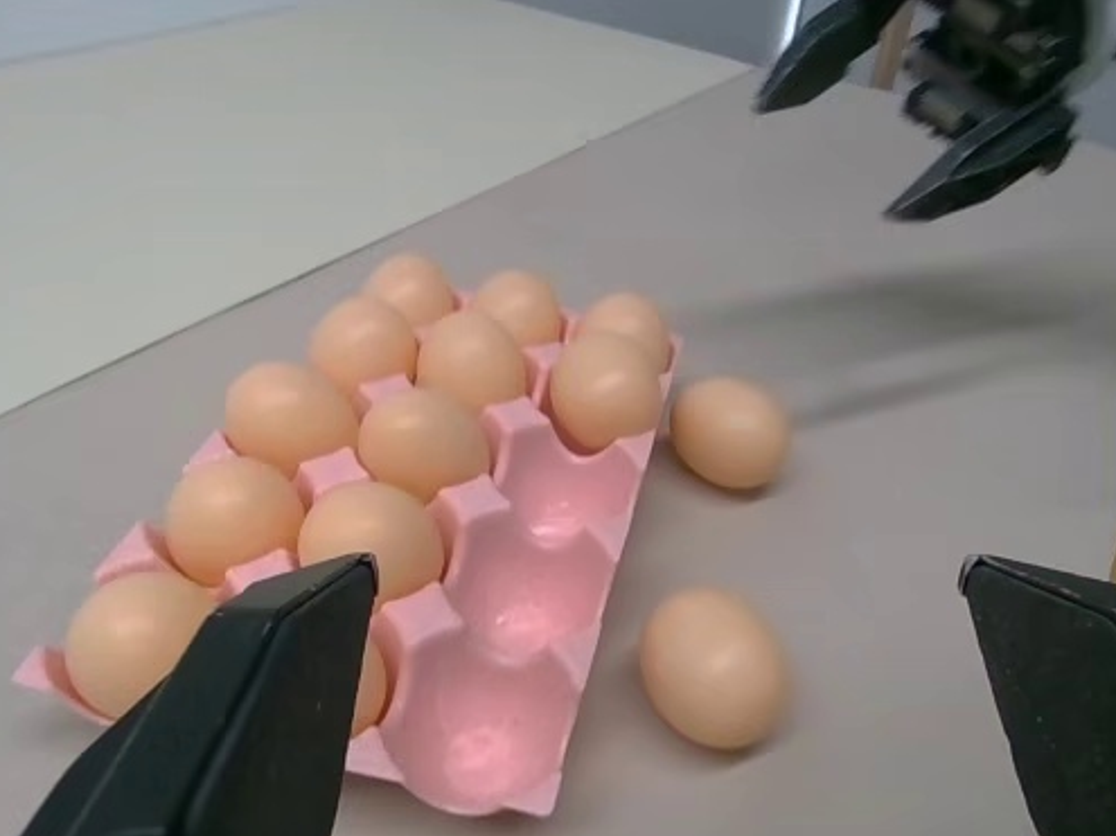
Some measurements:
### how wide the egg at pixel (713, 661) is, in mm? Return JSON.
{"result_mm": 44}

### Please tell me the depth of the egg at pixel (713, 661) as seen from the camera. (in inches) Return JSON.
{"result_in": 9.0}

